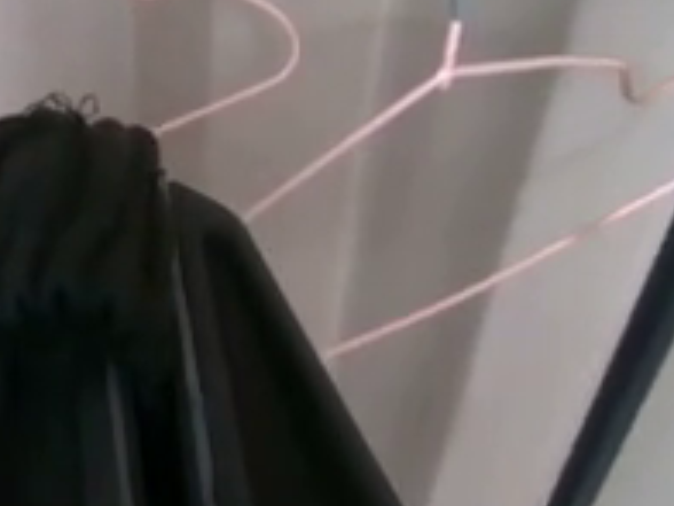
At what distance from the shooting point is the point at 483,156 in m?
0.773

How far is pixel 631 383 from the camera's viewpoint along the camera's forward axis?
534 millimetres

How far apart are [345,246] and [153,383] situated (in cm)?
78.2

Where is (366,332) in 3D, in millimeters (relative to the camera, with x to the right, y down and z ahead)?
(19, 63, 920)

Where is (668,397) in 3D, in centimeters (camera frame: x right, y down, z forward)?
(23.3, 10.6, 90.1)

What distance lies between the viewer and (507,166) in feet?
2.518

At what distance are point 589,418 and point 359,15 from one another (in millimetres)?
306

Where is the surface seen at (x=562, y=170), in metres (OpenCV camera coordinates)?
(0.133, -0.051, 0.751)

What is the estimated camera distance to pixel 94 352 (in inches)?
3.54

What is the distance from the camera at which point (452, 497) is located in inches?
38.38

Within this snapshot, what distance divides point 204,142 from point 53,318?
2.322ft

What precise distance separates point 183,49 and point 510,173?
22.6cm

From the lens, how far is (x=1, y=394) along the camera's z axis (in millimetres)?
92

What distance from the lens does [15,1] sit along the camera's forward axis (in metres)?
0.732

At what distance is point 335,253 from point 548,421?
20.4 centimetres

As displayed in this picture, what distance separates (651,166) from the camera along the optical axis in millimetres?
745

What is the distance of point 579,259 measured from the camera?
0.797 metres
